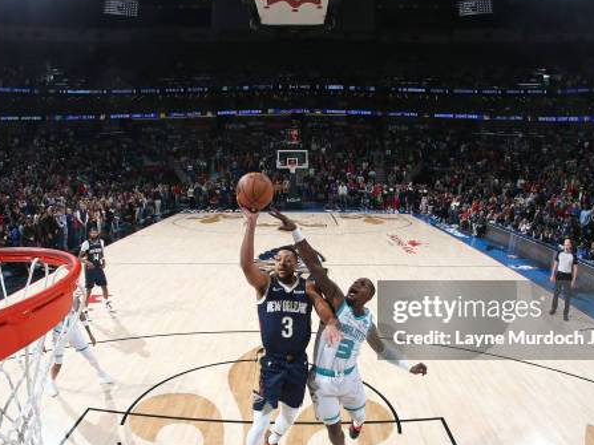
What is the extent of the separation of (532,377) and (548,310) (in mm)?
3087

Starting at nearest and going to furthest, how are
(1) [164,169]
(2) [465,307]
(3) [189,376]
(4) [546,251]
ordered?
(3) [189,376] → (2) [465,307] → (4) [546,251] → (1) [164,169]

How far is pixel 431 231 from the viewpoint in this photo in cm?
1726

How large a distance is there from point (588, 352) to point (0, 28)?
114 feet

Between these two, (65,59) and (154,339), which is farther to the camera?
(65,59)

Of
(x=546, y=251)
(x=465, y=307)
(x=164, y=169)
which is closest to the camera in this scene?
(x=465, y=307)

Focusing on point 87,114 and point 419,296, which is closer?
point 419,296

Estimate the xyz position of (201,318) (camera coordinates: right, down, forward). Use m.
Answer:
(-1.67, 1.68, 8.77)

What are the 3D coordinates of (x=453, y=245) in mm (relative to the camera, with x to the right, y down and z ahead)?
(4728, 683, 15025)

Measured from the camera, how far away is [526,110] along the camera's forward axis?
29.4 m

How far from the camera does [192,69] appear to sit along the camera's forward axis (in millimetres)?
32817

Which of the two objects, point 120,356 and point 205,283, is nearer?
point 120,356

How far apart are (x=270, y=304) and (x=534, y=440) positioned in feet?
11.1

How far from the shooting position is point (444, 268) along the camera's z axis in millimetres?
12082

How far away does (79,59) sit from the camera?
32841mm

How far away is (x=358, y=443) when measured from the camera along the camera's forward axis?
16.7 feet

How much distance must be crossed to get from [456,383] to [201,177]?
2063 centimetres

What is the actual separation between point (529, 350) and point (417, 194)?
51.6 feet

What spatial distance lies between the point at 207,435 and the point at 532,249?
10.4 meters

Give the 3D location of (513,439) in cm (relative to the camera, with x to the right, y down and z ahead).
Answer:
(228, 228, 520)

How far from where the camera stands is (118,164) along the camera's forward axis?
90.5ft

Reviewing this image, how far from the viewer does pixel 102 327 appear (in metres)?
8.31

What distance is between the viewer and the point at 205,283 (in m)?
10.9
